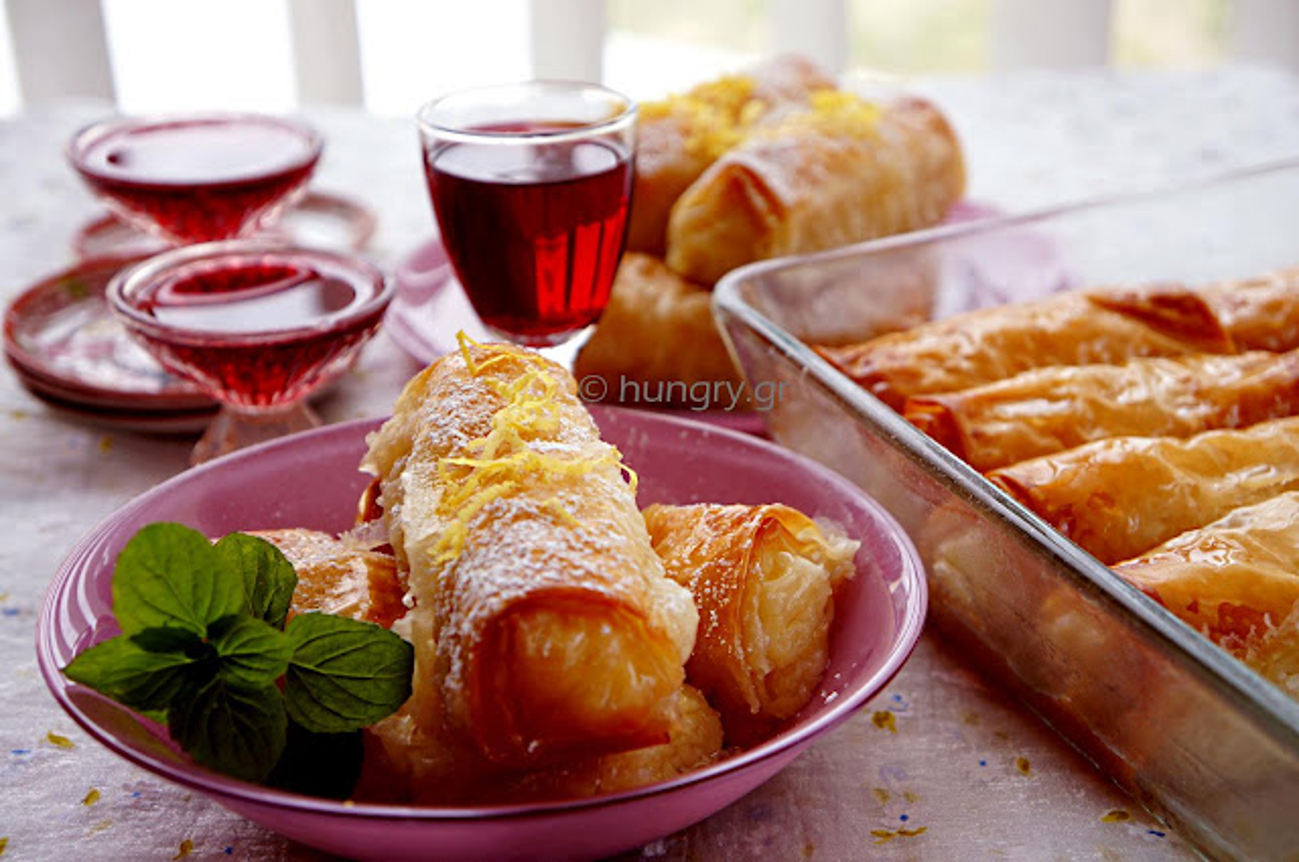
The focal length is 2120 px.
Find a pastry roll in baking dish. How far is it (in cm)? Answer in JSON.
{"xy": [1036, 341], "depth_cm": 55.9}
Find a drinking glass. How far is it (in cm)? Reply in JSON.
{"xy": [252, 327], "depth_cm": 54.3}
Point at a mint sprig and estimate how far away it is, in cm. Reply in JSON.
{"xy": [238, 654], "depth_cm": 40.0}
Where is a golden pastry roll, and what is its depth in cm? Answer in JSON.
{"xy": [526, 566], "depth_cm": 39.8}
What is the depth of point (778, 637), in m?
0.43
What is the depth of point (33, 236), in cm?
71.5
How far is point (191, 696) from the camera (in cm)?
39.8
